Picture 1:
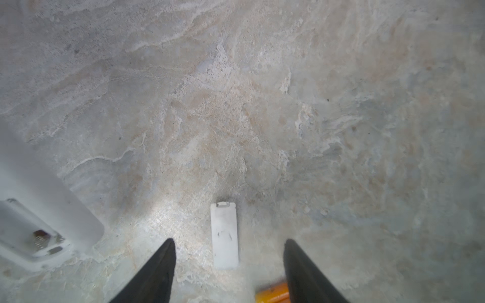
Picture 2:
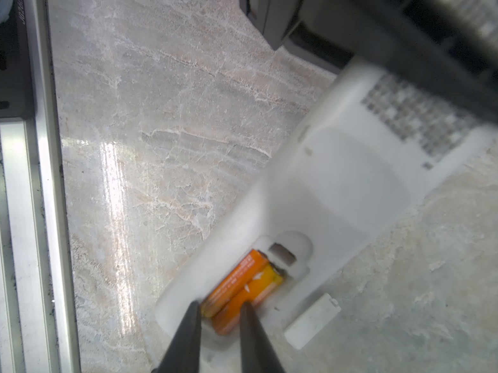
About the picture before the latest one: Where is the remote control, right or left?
Left
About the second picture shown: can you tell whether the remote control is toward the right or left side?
Right
